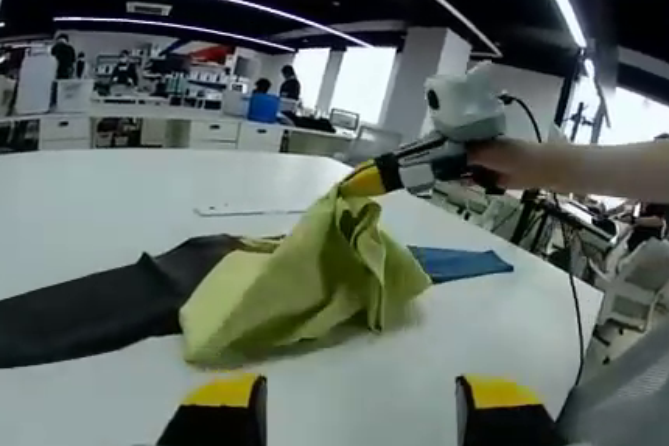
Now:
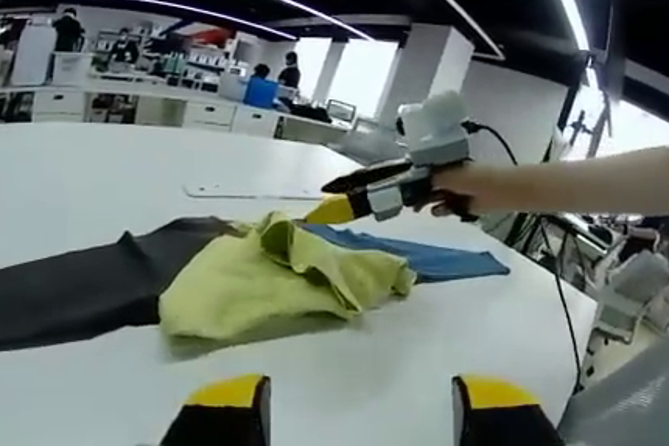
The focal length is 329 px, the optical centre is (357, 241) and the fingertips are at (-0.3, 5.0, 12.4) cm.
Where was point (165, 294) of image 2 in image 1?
[185, 306]
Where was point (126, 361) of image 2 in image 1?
[147, 370]
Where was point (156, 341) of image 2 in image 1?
[178, 350]
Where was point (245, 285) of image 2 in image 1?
[259, 294]
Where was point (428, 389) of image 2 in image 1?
[436, 393]
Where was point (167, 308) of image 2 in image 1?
[187, 319]
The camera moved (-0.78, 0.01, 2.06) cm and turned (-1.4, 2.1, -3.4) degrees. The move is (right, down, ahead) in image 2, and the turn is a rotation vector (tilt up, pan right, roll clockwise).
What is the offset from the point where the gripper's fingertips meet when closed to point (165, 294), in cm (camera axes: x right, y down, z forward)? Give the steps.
In image 1: (185, 306)
Lens distortion: too large to triangulate
Depth ≈ 25.7 cm
Right of the camera ≈ -17.2 cm
Down from the camera ≈ 4.8 cm
Offset = (right, down, depth) − fingertips = (-17.2, 4.8, 25.7) − (-0.3, 5.0, 12.4) = (-16.9, -0.2, 13.3) cm
Between the fingers? no
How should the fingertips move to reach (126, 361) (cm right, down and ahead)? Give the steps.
In image 1: (147, 370)
Lens distortion: too large to triangulate
Depth ≈ 18.8 cm
Right of the camera ≈ -17.2 cm
Down from the camera ≈ 8.9 cm
Offset = (right, down, depth) − fingertips = (-17.2, 8.9, 18.8) − (-0.3, 5.0, 12.4) = (-16.9, 3.9, 6.4) cm
Between the fingers? no
